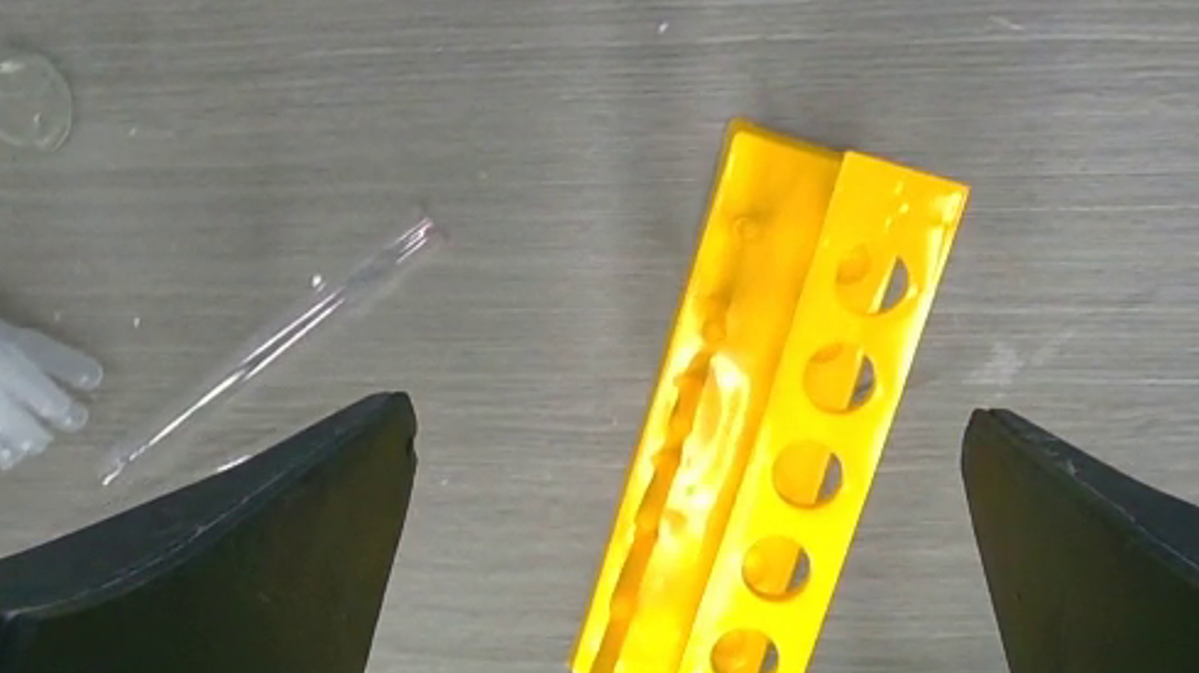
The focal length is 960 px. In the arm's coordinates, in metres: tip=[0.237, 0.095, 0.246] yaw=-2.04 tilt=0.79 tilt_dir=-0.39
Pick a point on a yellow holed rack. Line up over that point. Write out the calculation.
Yellow holed rack: at (825, 245)
Going straight down, the gripper lands at: (738, 303)
Error right in the picture: about 0.029 m
Error up in the picture: about 0.024 m
Picture right, in the arm's axes = (cos(yaw), sin(yaw)) = (cos(-2.04), sin(-2.04)) = (-0.452, -0.892)
Picture up, in the arm's axes = (-sin(yaw), cos(yaw)) = (0.892, -0.452)
Move = error right * picture right + error up * picture up = 0.029 * (-0.452, -0.892) + 0.024 * (0.892, -0.452) = (0.008, -0.037) m
New position = tip + move = (0.237, 0.095) + (0.008, -0.037) = (0.245, 0.058) m
Distance to move = sqrt(0.008^2 + (-0.037)^2) = 0.038 m
Lined up before moving (within 0.02 m)? 0.038 >= 0.02, so no
